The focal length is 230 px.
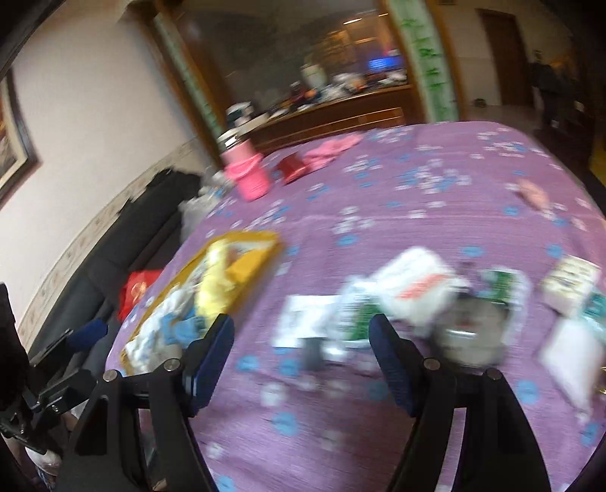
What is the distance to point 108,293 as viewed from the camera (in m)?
0.858

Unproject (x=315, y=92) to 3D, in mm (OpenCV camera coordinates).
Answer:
(74, -892, 1053)

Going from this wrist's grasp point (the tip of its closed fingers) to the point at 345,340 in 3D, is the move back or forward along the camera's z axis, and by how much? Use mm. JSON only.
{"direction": "forward", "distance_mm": 79}

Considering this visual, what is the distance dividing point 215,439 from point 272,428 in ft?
0.215

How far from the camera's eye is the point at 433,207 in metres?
0.305

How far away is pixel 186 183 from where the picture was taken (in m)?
1.354

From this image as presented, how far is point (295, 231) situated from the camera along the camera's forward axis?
15.38 inches

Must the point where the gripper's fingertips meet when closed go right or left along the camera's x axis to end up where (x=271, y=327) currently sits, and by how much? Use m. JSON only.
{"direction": "left", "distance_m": 0.037}

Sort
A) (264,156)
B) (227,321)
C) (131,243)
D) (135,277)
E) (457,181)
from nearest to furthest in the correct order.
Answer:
(227,321), (457,181), (135,277), (131,243), (264,156)

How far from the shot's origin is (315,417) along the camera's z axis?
0.550 feet

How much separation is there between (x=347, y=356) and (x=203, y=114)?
186.0cm

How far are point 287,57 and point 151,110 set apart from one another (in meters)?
1.080

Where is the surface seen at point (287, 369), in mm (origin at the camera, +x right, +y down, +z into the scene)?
(-15, 115, 214)

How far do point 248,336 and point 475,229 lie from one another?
321 millimetres

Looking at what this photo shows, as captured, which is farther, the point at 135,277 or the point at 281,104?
the point at 281,104

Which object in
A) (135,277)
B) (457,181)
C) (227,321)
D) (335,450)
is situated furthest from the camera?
(135,277)

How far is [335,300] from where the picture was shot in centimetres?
25.6

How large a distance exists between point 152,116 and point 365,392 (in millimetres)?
1994

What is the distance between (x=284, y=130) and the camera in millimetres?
1229

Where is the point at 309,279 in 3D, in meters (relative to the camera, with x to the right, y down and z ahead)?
(0.009, 0.031, 0.297)

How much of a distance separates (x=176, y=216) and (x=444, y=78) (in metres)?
1.764

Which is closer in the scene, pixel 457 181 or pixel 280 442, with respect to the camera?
pixel 280 442

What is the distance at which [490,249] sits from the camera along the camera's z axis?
0.696 feet

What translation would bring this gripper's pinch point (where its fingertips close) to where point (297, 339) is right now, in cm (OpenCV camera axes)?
(-0.6, 5.3, 10.7)

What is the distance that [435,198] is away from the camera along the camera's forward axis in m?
0.318

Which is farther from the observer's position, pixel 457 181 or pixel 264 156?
pixel 264 156

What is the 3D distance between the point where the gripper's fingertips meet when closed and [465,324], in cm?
11.5
